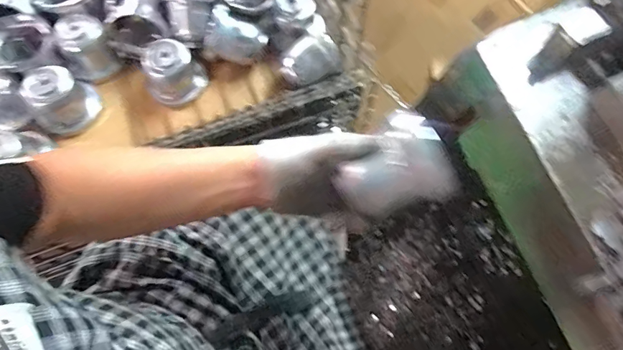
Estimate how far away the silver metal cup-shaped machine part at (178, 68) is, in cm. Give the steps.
Edges: (148, 44), (194, 99)
True size ≈ 11.0 cm
Apparent size = √((194 - 148)² + (99 - 44)²) = 72 px
Focal length ≈ 420 px
Distance = focal length × true size / apparent size = 420 × 11.0 / 72 = 64.2 cm
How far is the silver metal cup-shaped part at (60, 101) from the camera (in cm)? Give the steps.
Edges: (30, 70), (87, 127)
True size ≈ 11.9 cm
Apparent size = √((87 - 30)² + (127 - 70)²) = 81 px
Distance = focal length × true size / apparent size = 420 × 11.9 / 81 = 61.7 cm
